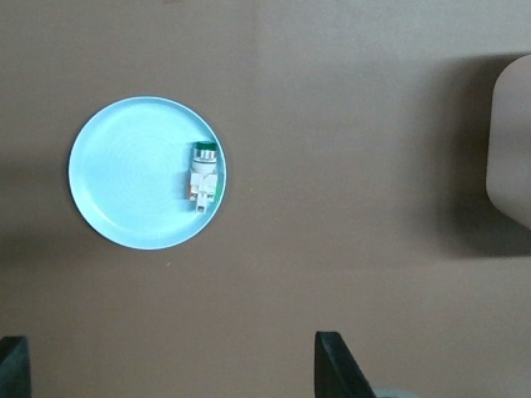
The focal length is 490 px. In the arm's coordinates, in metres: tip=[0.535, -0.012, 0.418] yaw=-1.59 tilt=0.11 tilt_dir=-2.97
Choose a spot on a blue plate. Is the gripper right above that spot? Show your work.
Blue plate: at (130, 160)
Going straight down, the gripper lands at: (189, 145)
Gap right in the picture ≈ -0.071 m
Gap up in the picture ≈ -0.016 m
Picture right, in the arm's axes = (cos(yaw), sin(yaw)) = (cos(-1.59), sin(-1.59)) = (-0.019, -1.000)
Picture up, in the arm's axes = (-sin(yaw), cos(yaw)) = (1.000, -0.019)
Move = gap right × picture right + gap up × picture up = -0.071 × (-0.019, -1.000) + (-0.016) × (1.000, -0.019) = (-0.015, 0.071) m
Goal = tip + move = (0.535, -0.012) + (-0.015, 0.071) = (0.520, 0.059) m
Distance to move = √((-0.015)² + 0.071²) = 0.073 m
Lined up (within 0.02 m)? 0.073 ≥ 0.02, so no
